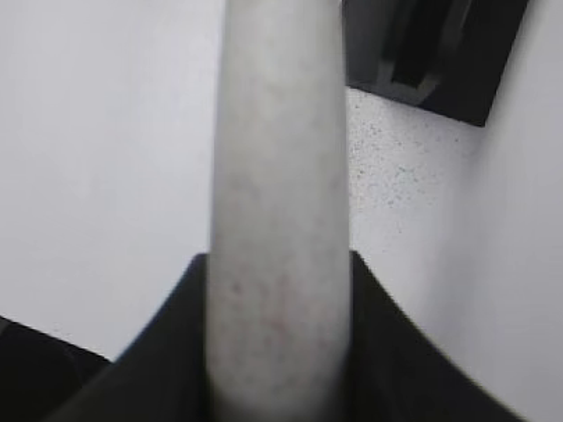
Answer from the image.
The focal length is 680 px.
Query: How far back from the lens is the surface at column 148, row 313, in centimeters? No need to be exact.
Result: 34 centimeters
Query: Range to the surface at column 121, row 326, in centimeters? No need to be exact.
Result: 34 centimeters
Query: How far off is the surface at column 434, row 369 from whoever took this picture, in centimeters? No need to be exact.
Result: 8 centimeters
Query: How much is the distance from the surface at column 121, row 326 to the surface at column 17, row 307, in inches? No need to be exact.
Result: 2 inches
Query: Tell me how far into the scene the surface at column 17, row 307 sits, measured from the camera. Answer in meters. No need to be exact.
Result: 0.34 meters
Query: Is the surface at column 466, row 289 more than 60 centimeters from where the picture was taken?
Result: No
